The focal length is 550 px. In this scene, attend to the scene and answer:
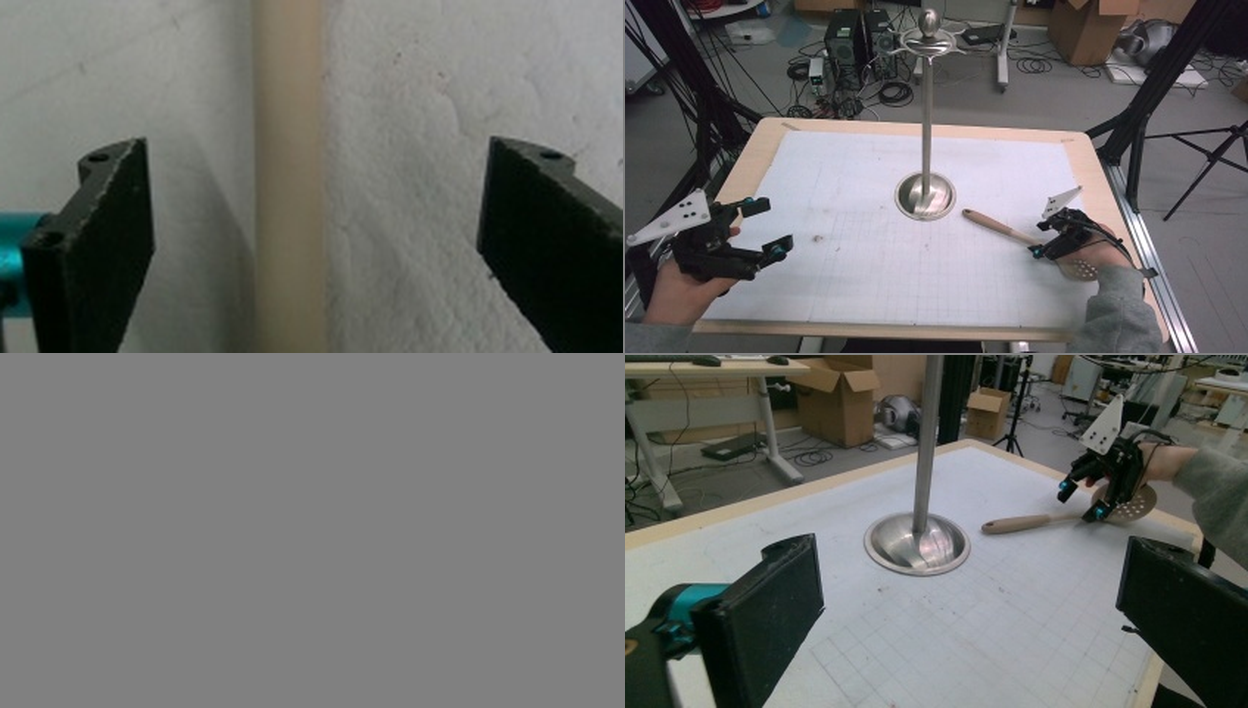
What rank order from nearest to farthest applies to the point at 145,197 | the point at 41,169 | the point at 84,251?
1. the point at 84,251
2. the point at 145,197
3. the point at 41,169

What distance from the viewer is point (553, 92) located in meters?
0.13

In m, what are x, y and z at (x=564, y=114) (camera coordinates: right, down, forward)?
(0.056, -0.014, 0.128)

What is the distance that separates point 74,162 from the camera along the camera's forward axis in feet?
0.38

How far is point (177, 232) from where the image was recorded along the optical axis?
0.12 metres

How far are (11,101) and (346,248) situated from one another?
8.2 cm

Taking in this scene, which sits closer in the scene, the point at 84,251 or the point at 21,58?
the point at 84,251

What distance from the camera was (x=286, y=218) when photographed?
11.6cm

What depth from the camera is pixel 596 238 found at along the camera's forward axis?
0.07 meters

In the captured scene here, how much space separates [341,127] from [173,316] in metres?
0.06

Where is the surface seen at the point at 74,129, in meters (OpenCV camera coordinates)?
(-0.053, -0.010, 0.118)

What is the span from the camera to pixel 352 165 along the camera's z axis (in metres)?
0.12

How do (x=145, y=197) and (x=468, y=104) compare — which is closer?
(x=145, y=197)

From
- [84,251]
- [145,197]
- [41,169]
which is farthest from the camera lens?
[41,169]

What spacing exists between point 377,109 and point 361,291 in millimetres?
40

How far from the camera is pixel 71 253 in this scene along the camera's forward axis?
6.3cm

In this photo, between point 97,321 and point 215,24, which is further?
point 215,24

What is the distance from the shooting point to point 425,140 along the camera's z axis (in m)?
0.12

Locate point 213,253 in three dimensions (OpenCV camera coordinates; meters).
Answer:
(-0.021, 0.016, 0.117)

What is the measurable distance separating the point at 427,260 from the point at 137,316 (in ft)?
0.21

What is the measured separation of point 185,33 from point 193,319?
0.209 ft

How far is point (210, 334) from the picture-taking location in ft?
0.38

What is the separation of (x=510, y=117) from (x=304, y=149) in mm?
47
